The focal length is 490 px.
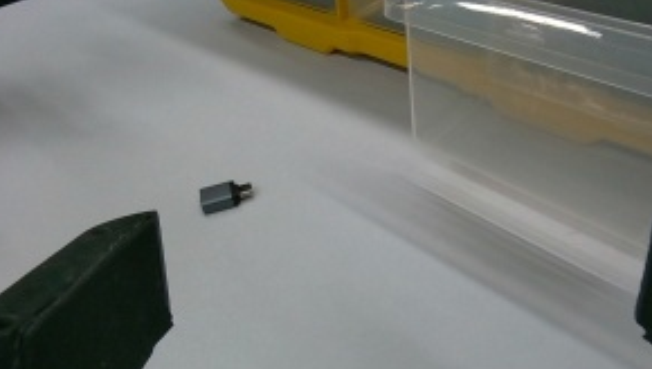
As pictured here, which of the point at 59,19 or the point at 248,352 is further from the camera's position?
the point at 59,19

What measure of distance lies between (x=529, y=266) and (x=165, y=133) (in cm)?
22.5

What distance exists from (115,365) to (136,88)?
31.9cm

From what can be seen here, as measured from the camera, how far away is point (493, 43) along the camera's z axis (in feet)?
0.493

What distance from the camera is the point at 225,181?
26.7cm

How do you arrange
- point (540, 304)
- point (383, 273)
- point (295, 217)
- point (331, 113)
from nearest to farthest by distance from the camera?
point (540, 304) < point (383, 273) < point (295, 217) < point (331, 113)

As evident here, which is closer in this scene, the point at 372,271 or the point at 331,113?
the point at 372,271

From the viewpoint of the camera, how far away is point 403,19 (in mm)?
172

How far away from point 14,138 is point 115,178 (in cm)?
10.3

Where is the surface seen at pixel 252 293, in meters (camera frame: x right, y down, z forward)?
(-0.030, 0.046, 0.207)

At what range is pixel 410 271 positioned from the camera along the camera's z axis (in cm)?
20.3

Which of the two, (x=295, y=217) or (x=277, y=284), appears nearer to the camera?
(x=277, y=284)

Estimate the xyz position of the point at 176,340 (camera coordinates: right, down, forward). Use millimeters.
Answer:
(-59, 62, 196)

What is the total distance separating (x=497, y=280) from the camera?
19.2 cm

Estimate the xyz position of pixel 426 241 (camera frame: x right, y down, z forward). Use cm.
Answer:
(4.4, 2.5, 21.3)

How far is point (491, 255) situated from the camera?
202 mm

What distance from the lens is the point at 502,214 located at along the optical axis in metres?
0.218

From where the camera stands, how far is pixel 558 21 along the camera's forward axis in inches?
5.34

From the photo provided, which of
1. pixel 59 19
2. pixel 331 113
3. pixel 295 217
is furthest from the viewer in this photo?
pixel 59 19

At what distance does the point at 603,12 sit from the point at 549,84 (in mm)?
77

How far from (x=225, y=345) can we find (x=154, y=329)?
11.2cm

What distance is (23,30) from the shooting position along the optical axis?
1.579ft

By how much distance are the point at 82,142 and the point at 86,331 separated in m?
0.278
